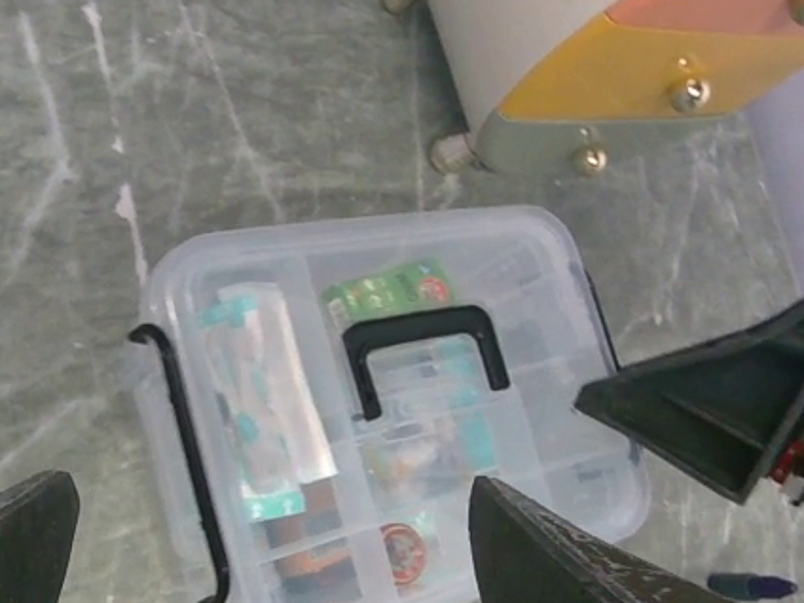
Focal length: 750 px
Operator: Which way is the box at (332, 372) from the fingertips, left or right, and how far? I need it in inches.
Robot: Right 0.4 inches
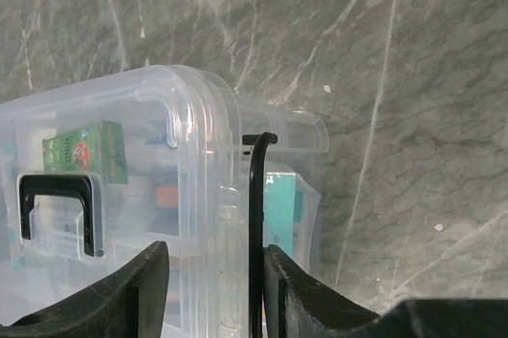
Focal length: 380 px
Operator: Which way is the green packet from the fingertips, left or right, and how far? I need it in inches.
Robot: Left 2.6 inches
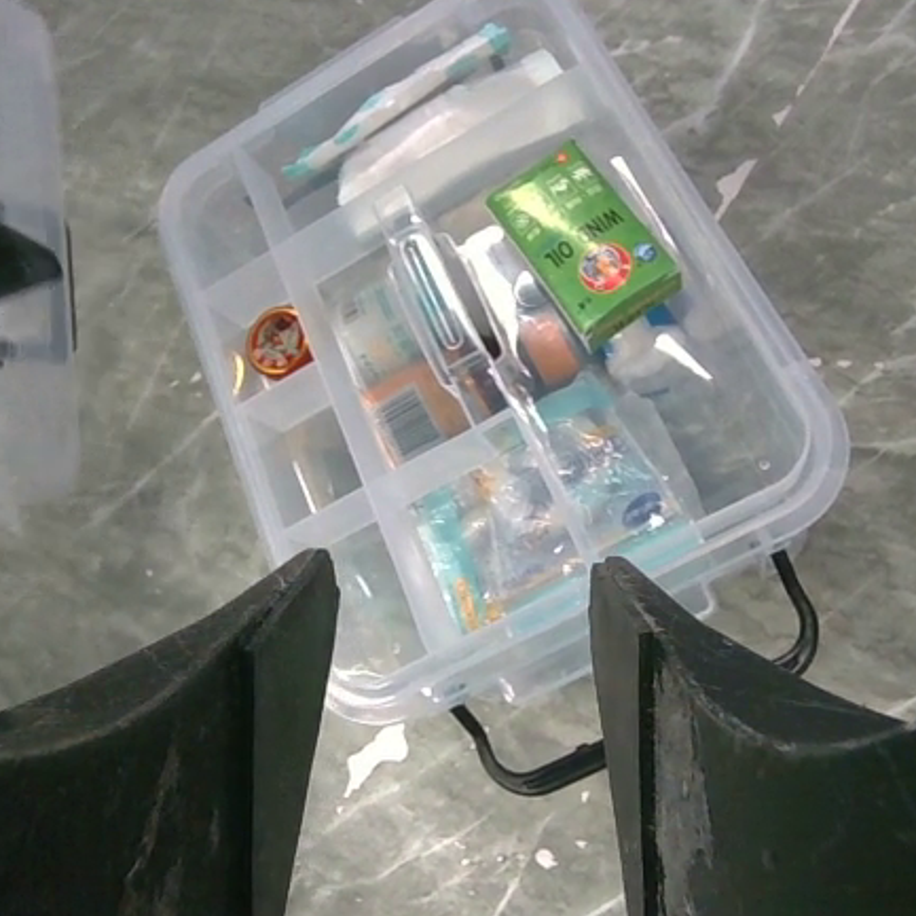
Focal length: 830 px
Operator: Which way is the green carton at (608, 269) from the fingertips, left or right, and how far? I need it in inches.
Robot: Right 1.4 inches
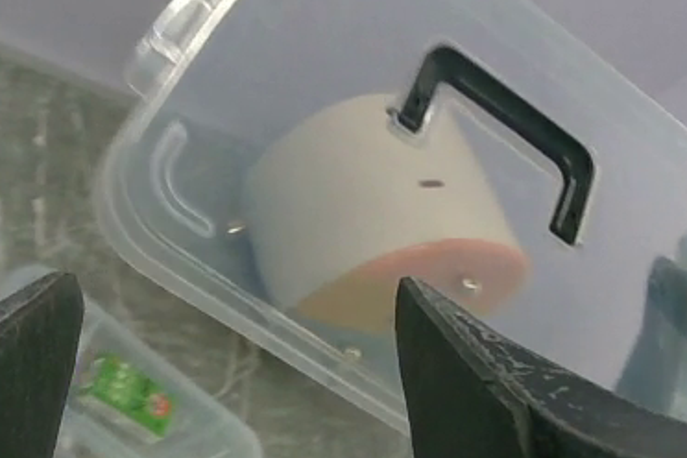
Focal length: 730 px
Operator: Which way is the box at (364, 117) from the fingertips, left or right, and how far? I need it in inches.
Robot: Right 1.2 inches
